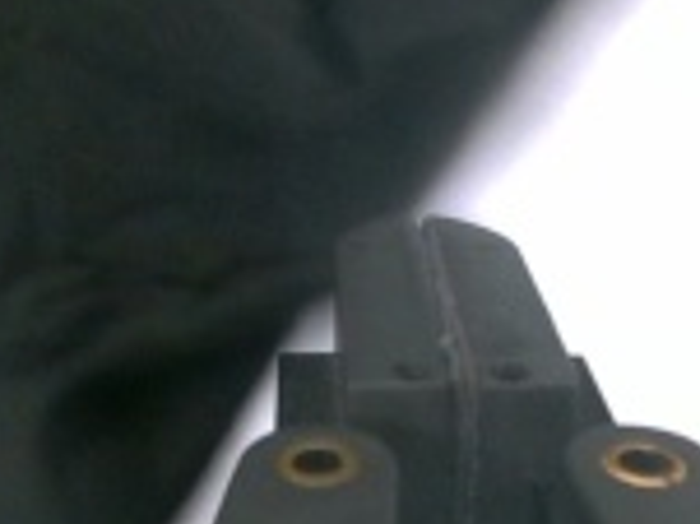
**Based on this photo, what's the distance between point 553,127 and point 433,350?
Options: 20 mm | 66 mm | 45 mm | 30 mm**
66 mm

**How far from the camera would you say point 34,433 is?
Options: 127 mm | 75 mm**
127 mm

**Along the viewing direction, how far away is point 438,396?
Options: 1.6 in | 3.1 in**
3.1 in

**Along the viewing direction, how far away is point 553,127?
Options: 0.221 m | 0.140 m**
0.140 m

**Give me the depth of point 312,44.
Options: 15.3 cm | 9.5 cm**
15.3 cm

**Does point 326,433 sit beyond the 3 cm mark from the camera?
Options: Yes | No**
Yes

